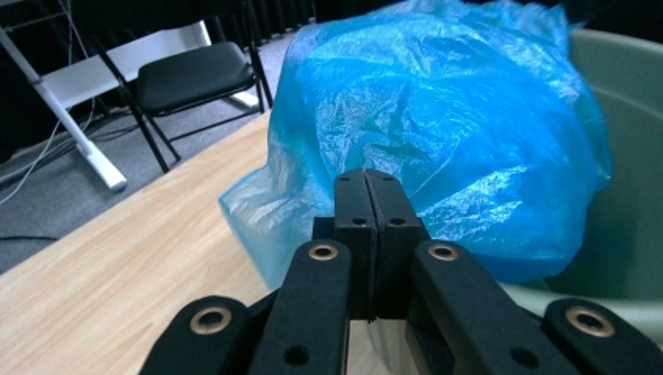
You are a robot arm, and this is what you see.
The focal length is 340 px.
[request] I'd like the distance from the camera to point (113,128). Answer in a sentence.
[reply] The photo places point (113,128) at a depth of 182 cm.
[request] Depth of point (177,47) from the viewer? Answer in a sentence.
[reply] In camera coordinates, point (177,47) has a depth of 176 cm.
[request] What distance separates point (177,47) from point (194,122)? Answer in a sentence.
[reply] From point (177,47) to point (194,122) it is 41 cm.
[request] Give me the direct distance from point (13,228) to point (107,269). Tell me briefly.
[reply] Straight-line distance, point (13,228) to point (107,269): 142 cm.
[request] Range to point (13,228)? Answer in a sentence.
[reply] The photo places point (13,228) at a depth of 135 cm.
